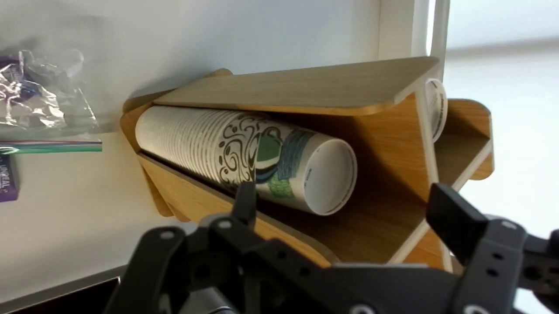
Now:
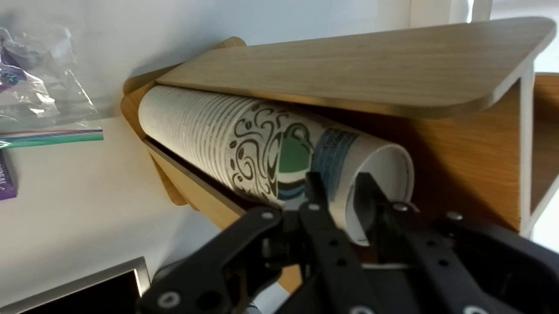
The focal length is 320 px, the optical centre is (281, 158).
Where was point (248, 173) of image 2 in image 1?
[233, 166]
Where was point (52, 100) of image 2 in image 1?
[61, 113]
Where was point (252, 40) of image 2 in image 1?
[237, 71]
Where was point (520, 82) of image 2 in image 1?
[415, 95]
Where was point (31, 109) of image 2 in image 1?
[42, 120]
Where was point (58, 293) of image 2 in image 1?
[43, 296]
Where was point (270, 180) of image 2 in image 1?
[250, 168]
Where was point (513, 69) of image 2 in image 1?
[408, 85]
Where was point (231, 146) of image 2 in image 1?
[220, 146]
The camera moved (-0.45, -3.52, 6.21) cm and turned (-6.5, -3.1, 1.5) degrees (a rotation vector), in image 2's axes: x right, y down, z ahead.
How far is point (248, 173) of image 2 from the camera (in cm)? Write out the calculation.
In image 1: (233, 166)
Lens distortion: small
Without the rotation = (233, 166) rotated by (6.5, 3.1, -1.5) degrees = (250, 131)
Shift in y = 131 - 173 = -42 px
Pixels from centre = 131 - 158 = -27 px
Depth = (focal length * move down - pixels from centre * move ahead) / shift = (320 * (-3.52) - (-27) * 6.21) / (-42) = (-1126.4 - (-167.67)) / (-42) = -958.73 / (-42) = 22.8 cm
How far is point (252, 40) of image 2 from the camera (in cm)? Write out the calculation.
In image 1: (237, 71)
Lens distortion: small
Without the rotation = (237, 71) rotated by (6.5, 3.1, -1.5) degrees = (250, 32)
Shift in y = 32 - 40 = -8 px, too small to triangulate
Depth ≈ 56.4 cm
